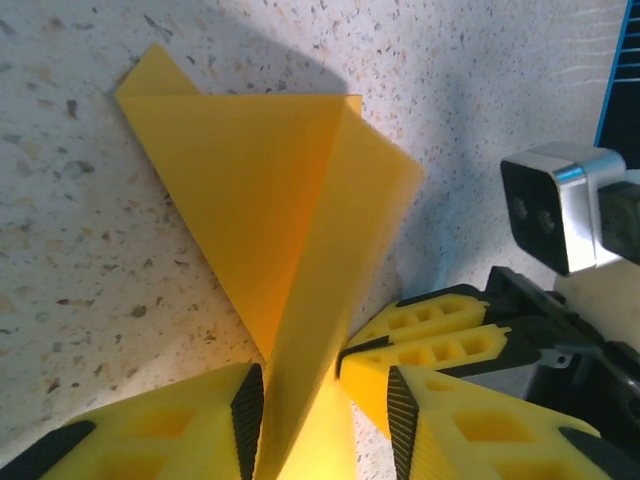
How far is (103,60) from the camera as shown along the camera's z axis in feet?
0.26

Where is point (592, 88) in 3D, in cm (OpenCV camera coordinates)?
(28.6, -15.9, 40.4)

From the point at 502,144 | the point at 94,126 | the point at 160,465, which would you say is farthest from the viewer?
the point at 502,144

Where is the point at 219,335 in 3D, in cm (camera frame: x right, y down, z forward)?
(-3.0, 2.9, 11.7)

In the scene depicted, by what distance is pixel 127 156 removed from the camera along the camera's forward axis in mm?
87

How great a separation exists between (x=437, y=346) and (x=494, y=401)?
80 millimetres

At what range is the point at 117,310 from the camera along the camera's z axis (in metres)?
0.09

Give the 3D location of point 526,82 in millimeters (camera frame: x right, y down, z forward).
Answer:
(139, -105, 259)

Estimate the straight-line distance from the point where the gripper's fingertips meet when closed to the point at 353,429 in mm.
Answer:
112

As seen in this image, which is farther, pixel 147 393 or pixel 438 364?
pixel 438 364

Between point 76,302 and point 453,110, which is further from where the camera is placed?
point 453,110

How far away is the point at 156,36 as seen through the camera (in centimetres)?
8.6

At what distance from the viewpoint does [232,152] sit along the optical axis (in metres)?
0.10

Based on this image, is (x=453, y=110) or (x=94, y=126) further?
(x=453, y=110)

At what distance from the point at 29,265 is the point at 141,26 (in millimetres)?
55

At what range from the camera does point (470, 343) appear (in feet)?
0.48

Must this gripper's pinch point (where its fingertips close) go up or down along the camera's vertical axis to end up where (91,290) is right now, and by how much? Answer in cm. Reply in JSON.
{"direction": "up", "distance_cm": 2.3}

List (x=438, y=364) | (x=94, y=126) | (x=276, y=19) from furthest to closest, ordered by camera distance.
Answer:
(x=438, y=364) → (x=276, y=19) → (x=94, y=126)

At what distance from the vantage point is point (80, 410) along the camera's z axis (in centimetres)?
9.1

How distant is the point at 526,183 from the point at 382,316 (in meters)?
0.08

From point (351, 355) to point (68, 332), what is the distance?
100 mm

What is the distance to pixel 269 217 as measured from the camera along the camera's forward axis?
0.11 m

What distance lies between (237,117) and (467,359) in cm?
11.0

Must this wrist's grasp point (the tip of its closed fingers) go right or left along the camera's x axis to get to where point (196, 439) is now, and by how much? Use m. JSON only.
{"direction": "left", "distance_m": 0.020}

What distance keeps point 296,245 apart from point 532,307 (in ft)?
0.35

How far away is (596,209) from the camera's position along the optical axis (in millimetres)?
126

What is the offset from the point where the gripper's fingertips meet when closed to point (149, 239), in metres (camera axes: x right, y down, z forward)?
(-0.043, -0.034, 0.002)
